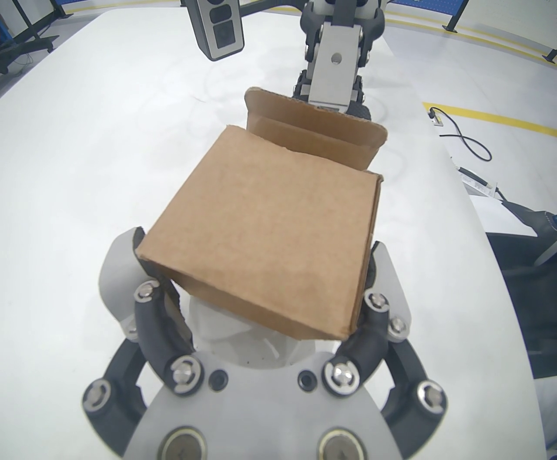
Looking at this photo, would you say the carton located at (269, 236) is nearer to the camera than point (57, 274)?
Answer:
yep
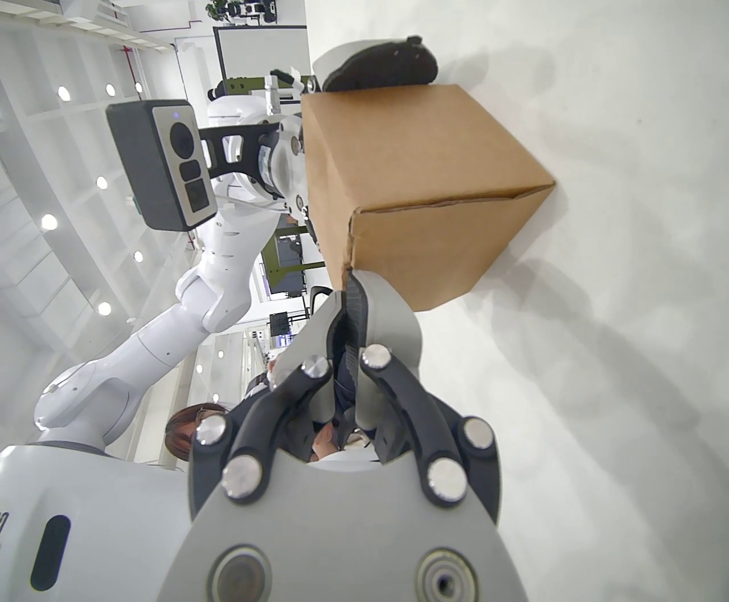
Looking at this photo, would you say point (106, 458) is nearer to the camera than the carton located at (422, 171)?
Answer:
nope
